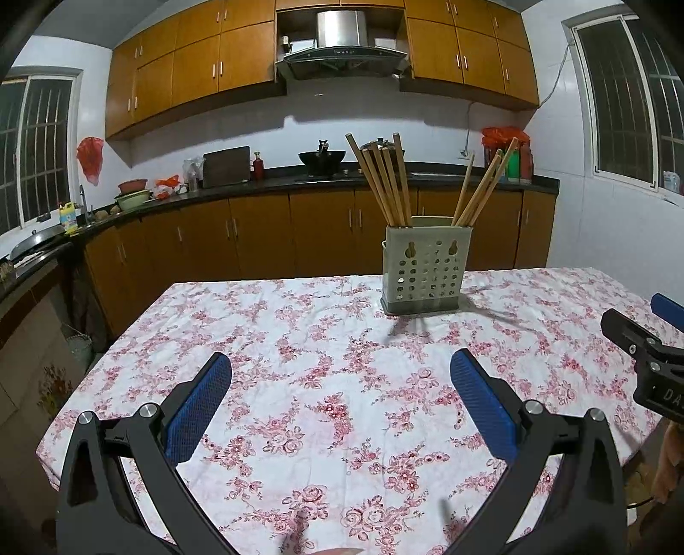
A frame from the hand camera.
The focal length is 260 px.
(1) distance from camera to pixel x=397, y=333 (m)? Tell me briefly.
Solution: About 0.37 m from the camera.
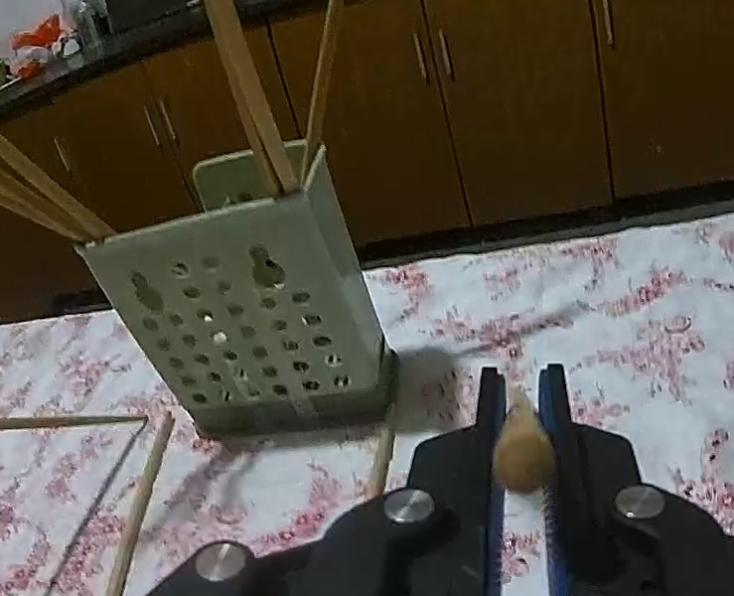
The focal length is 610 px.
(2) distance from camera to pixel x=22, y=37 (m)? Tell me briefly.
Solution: About 1.98 m from the camera.
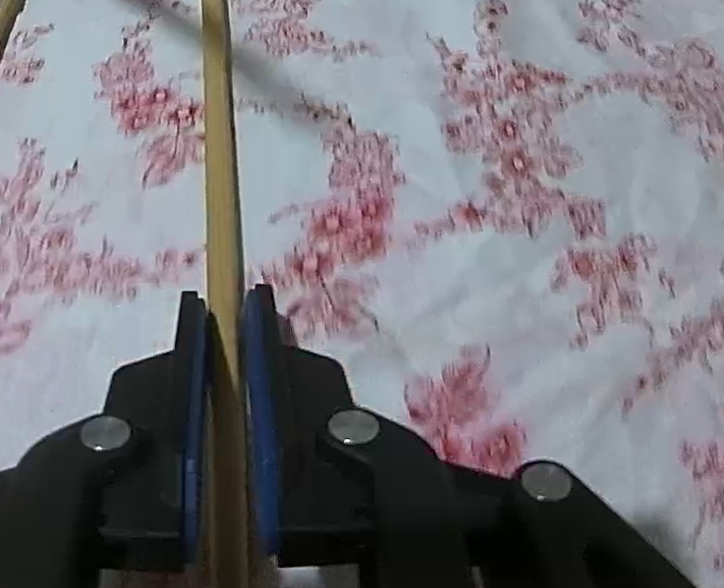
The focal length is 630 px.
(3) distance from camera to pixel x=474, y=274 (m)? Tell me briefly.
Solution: About 0.15 m from the camera.
